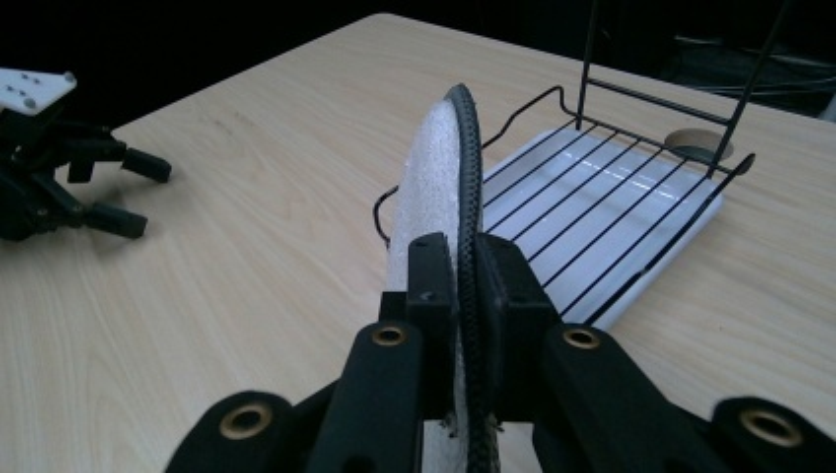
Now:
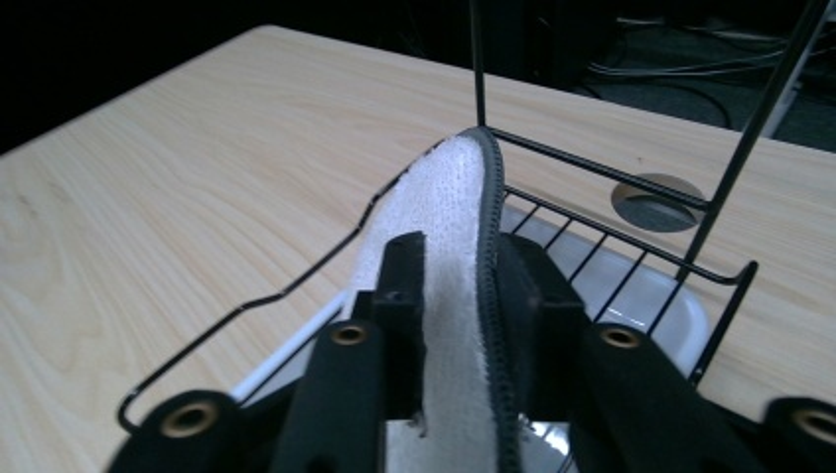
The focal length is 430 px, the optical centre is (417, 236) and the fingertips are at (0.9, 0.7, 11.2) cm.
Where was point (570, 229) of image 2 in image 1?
[637, 149]
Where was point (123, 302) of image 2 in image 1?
[315, 184]
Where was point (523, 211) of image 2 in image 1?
[605, 136]
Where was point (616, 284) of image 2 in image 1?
[664, 178]
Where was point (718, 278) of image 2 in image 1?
[729, 170]
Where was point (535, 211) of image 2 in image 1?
[613, 136]
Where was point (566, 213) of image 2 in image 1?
[636, 136]
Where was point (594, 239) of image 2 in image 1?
[654, 150]
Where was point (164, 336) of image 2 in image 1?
[350, 203]
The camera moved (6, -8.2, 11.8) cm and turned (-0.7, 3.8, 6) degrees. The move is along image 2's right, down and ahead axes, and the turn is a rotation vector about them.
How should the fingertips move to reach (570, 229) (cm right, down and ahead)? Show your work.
Match in image 1: (637, 149)
Lens distortion: small
Without the rotation = (637, 149) rotated by (0.7, -3.8, -6) degrees = (593, 126)
Parallax in y = 126 − 229 = -103 px
Pixels from centre = 126 − 236 = -110 px
Depth = (focal length × move down − pixels from centre × move ahead) / parallax = (430 × (-8.2) − (-110) × 11.8) / (-103) = (-3526 − (-1298)) / (-103) = -2228 / (-103) = 21.6 cm
Right of the camera = (x − centre x) × depth / focal length = (570 − 417) × 21.6 / 430 = 7.7 cm
Down from the camera = (y − centre y) × depth / focal length = (229 − 236) × 21.6 / 430 = -0.4 cm
Offset = (right, down, depth) − fingertips = (7.7, -0.4, 21.6) − (0.9, 0.7, 11.2) = (6.8, -1.1, 10.4) cm
If I closed now, would that point be between the fingertips? no
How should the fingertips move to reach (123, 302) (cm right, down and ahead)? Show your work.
Match in image 1: (315, 184)
Lens distortion: small
Without the rotation = (315, 184) rotated by (0.7, -3.8, -6) degrees = (279, 190)
Parallax in x = 279 − 123 = 156 px
Pixels from centre = 279 − 417 = -138 px
Depth = (focal length × move right − pixels from centre × move ahead) / parallax = (430 × 6 − (-138) × 11.8) / 156 = (2580 − (-1628.4)) / 156 = 4208.4 / 156 = 27.0 cm
Right of the camera ≈ -18.7 cm
Down from the camera ≈ 4.2 cm
Offset = (right, down, depth) − fingertips = (-18.7, 4.2, 27.0) − (0.9, 0.7, 11.2) = (-19.6, 3.5, 15.8) cm
If I closed now, would that point be between the fingertips? no
